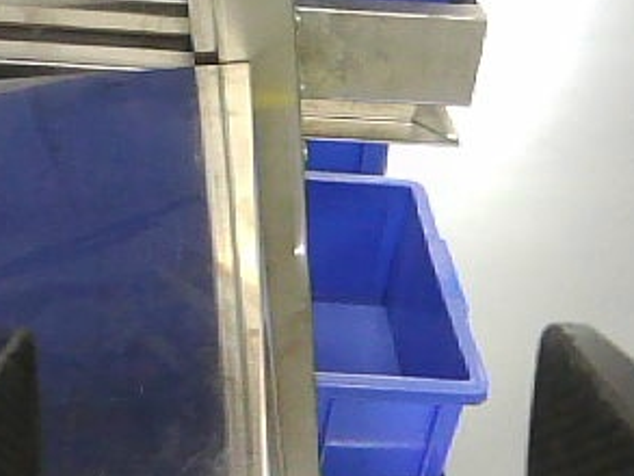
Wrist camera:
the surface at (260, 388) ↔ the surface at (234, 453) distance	3 centimetres
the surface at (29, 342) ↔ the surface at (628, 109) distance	211 centimetres
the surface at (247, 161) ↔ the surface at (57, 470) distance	22 centimetres
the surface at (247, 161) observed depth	56 centimetres
